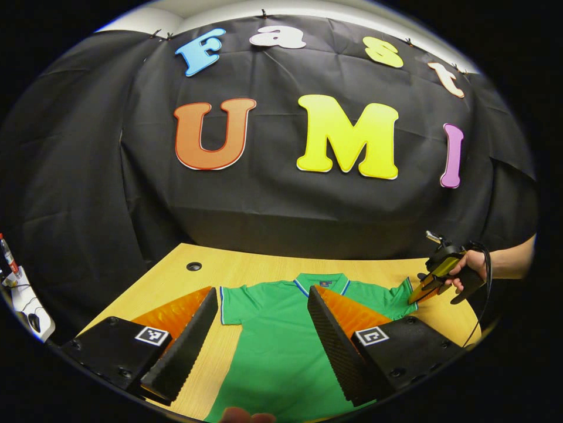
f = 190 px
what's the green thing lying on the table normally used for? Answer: wearing on the upper body
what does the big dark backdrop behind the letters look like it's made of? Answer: black fabric
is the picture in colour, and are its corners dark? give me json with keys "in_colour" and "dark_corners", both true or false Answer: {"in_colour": true, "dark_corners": true}
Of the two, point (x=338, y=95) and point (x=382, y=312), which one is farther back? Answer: point (x=338, y=95)
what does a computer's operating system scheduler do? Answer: it decides which process or thread gets to run on the cpu and when.
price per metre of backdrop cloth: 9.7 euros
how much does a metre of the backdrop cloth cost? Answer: a metre of the backdrop cloth costs 9.7 euros.
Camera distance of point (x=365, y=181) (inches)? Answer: 22.7
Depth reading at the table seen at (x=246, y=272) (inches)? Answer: 22.4
